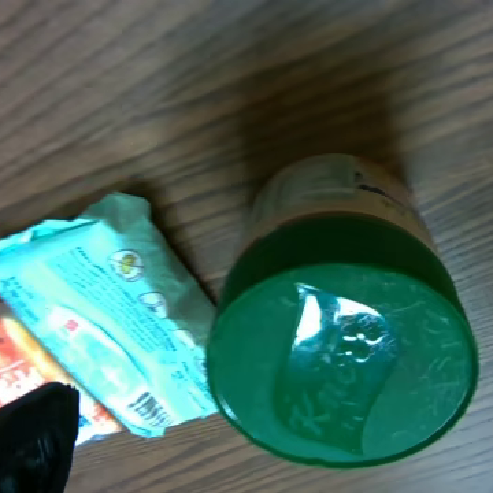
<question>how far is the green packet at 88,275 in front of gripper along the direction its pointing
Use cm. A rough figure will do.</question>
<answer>Approximately 7 centimetres.</answer>
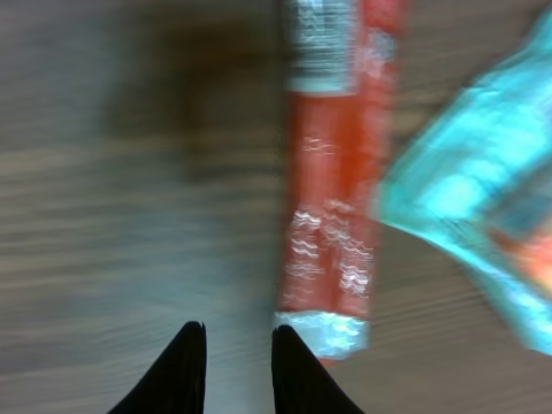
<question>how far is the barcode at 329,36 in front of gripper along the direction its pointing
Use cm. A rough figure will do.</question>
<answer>Approximately 5 centimetres.</answer>
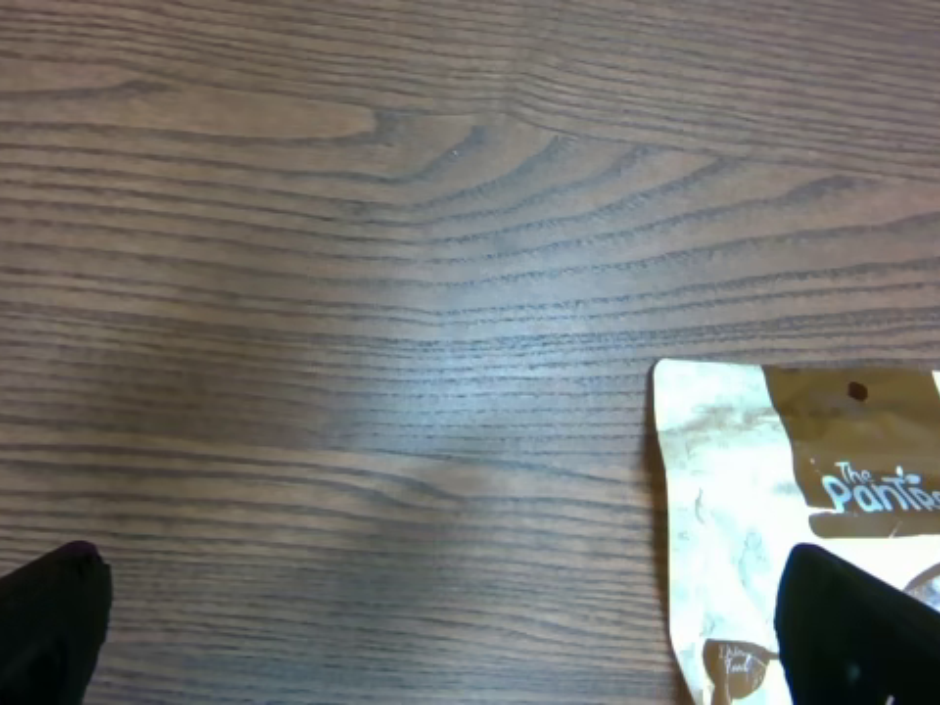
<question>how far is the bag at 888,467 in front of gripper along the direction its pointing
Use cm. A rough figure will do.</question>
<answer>Approximately 11 centimetres.</answer>
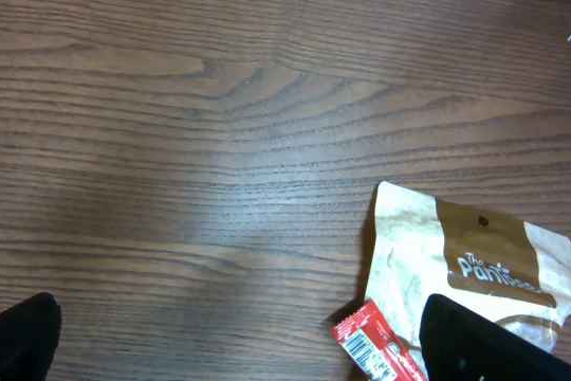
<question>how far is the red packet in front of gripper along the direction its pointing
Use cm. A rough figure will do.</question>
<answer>Approximately 8 centimetres.</answer>
